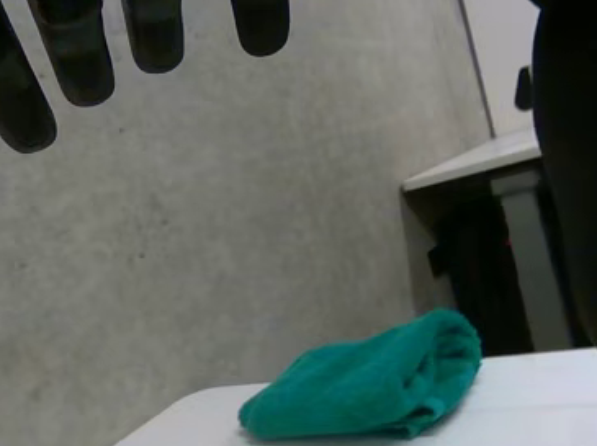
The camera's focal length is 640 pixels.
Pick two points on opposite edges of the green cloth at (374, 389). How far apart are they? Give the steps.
Real span ≈ 24.0 cm
Opposite edges: (248, 429), (480, 356)
Span in the image = sqrt((480 - 248)^2 + (429 - 356)^2) = 243 px
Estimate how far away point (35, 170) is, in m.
0.77
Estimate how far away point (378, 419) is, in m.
0.54
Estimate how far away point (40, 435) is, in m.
0.72
